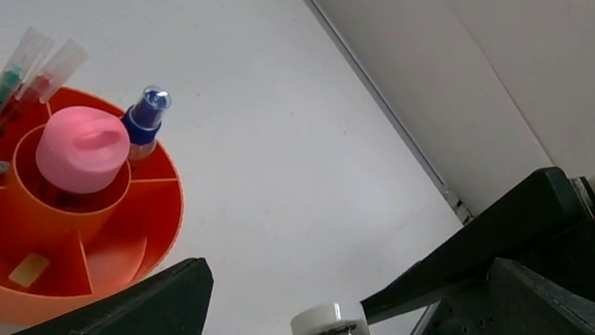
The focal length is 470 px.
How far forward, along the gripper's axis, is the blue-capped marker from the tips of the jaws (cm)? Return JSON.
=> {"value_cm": 14.8}
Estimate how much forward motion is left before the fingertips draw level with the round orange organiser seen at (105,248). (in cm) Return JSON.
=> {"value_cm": 12.4}
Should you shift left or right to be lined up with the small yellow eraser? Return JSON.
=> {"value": "left"}
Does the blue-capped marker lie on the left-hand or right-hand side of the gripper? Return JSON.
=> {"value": "left"}
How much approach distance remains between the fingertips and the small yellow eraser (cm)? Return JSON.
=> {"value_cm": 7.1}
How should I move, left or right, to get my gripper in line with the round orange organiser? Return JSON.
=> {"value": "left"}
